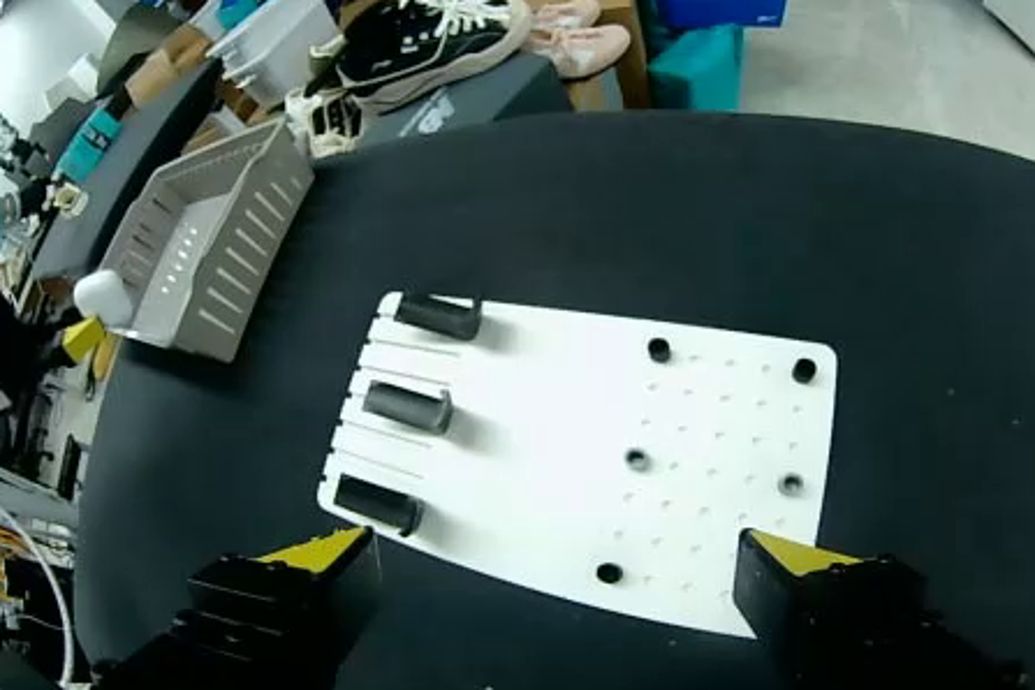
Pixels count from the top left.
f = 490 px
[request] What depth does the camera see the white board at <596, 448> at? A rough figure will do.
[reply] About 10 in from the camera.
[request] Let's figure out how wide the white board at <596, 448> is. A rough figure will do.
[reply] About 6 in across.
